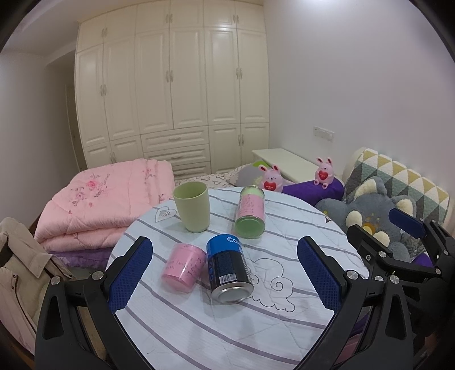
The pink-and-green jar at (251, 212): how wide?
Options: 3 cm | 9 cm | 4 cm | 6 cm
Answer: 6 cm
Actual length of the pale green cup at (192, 205), please.
Options: 6 cm | 26 cm | 12 cm
Answer: 12 cm
between the pink-and-green jar at (251, 212) and the folded pink quilt at (105, 199) which is further from camera
Options: the folded pink quilt | the pink-and-green jar
Answer: the folded pink quilt
Before the grasp: does the pale green cup at (192, 205) fit within a 18 cm grip aperture?
Options: Yes | No
Answer: Yes
Do you think the round striped table at (284, 216) or the pink cup at (183, 267) is closer to the camera?
Options: the round striped table | the pink cup
Answer: the pink cup
Order the pale green cup at (192, 205) and the blue can at (229, 269) by distance to the camera: which is closest?
Options: the pale green cup | the blue can
Answer: the blue can
